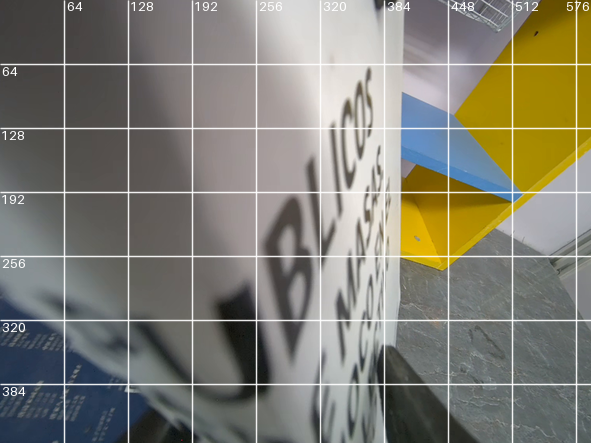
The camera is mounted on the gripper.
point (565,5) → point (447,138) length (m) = 0.186
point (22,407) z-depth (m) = 0.145
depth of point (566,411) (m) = 0.312
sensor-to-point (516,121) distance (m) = 0.328
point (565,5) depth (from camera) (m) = 0.299
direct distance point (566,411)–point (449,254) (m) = 0.199
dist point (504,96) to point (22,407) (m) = 0.542
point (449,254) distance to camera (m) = 0.381
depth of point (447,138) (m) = 0.337
